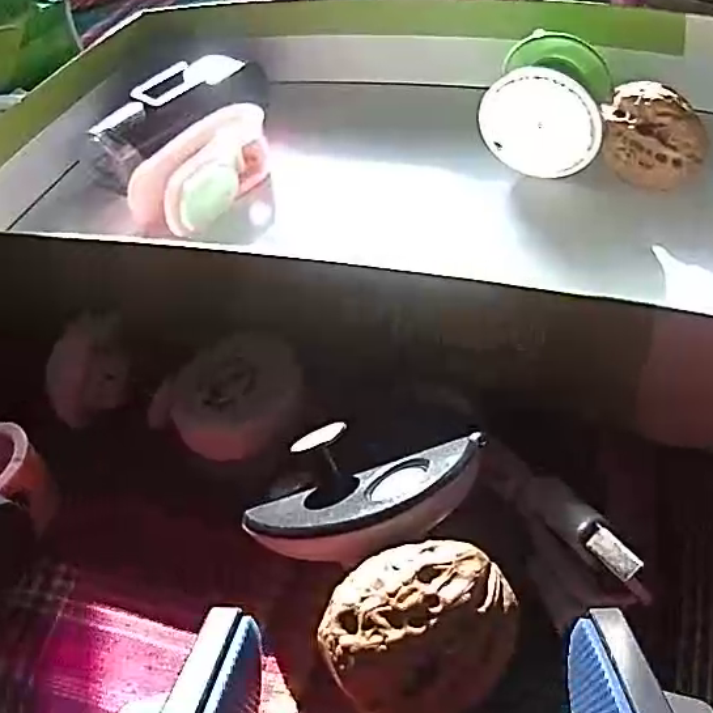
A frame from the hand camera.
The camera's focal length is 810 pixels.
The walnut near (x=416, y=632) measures three centimetres across.
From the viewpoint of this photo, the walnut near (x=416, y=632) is eleven centimetres away.
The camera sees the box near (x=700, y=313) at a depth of thirteen centimetres.
